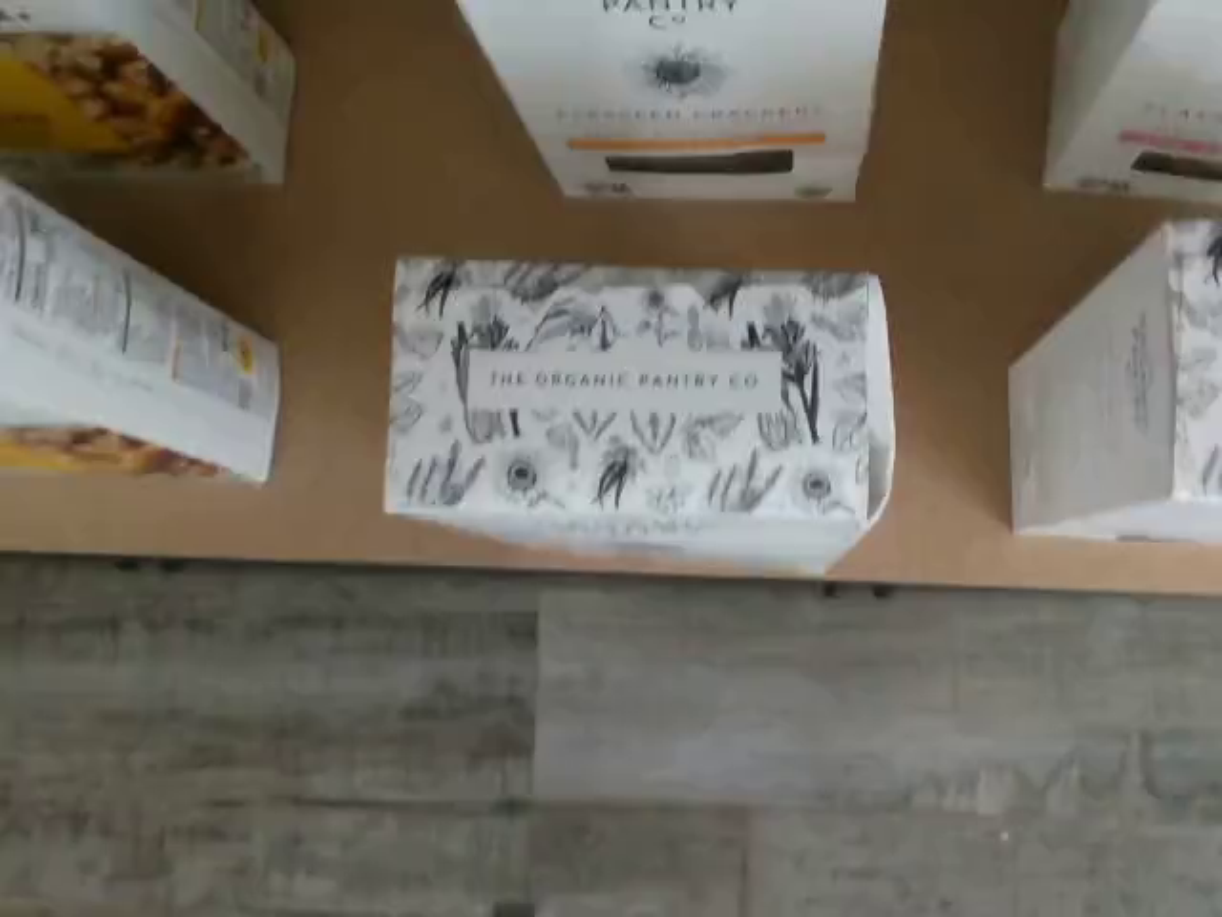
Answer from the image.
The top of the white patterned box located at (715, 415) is 194 millimeters above the shelf.
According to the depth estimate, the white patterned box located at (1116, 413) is 309 millimeters from the camera.
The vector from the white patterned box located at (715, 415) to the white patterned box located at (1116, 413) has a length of 116 millimeters.
